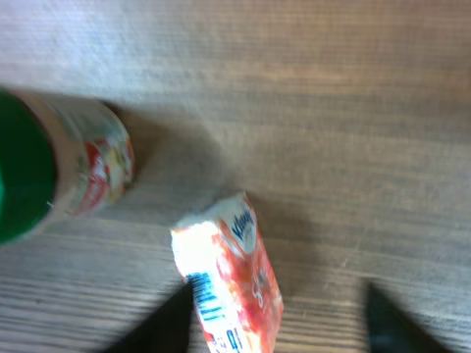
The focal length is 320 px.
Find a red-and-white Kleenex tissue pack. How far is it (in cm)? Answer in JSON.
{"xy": [220, 255], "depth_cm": 12.7}
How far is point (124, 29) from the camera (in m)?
0.176
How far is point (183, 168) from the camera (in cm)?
18.4
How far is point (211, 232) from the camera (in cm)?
12.6
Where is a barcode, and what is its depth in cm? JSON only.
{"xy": [209, 304], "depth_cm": 13.0}
